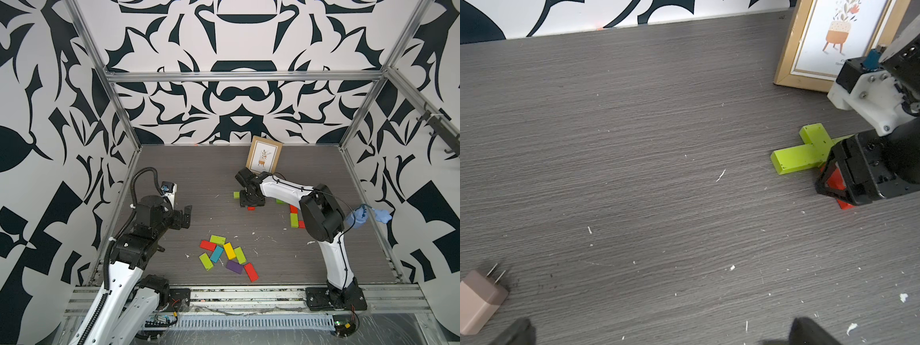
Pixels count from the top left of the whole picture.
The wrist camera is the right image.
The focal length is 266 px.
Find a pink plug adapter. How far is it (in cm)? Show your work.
Position in the image: (471, 306)
Edges: (460, 282), (495, 312)
Size in the image = √((495 − 460)² + (312 − 282)²) = 46 px
Real size ≈ 4.7 cm
Depth = focal length × real size ÷ size in the image = 266 × 4.7 ÷ 46 = 27.2 cm
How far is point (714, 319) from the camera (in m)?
0.286
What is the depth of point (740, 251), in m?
0.320
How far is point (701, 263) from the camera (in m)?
0.313
